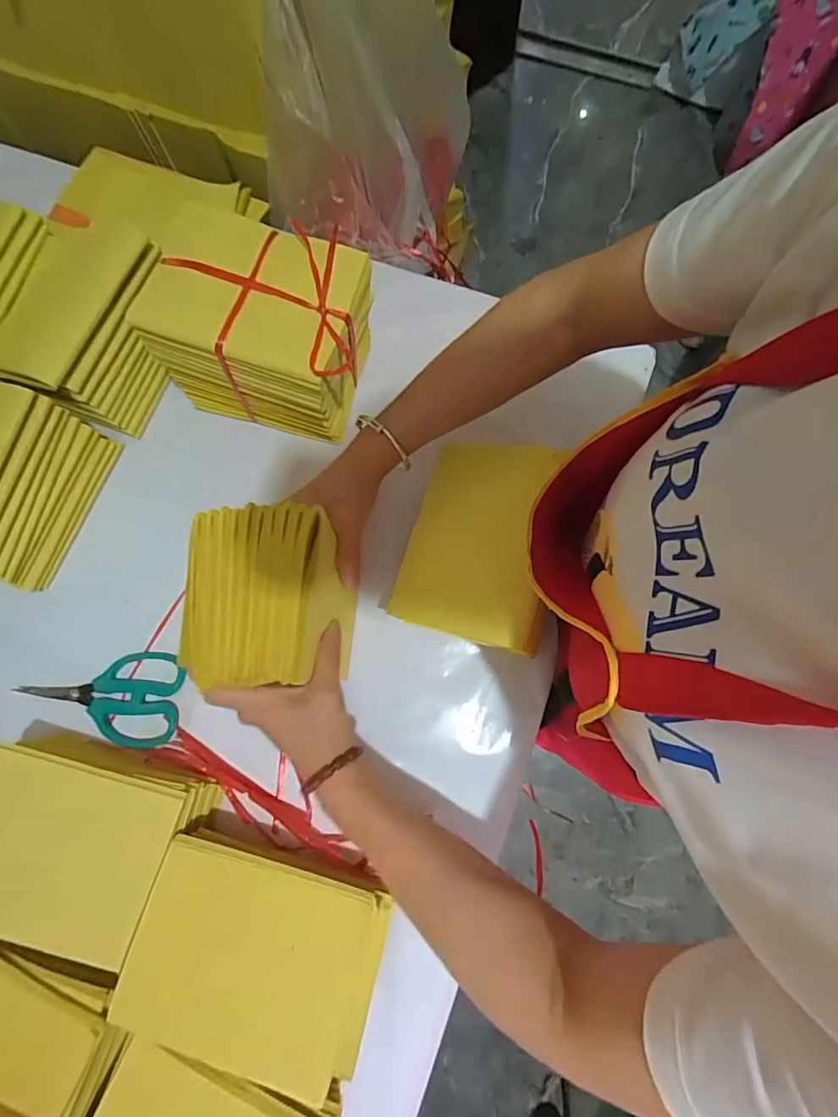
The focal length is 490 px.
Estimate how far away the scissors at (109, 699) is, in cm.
45.4
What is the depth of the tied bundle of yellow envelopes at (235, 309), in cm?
44.4
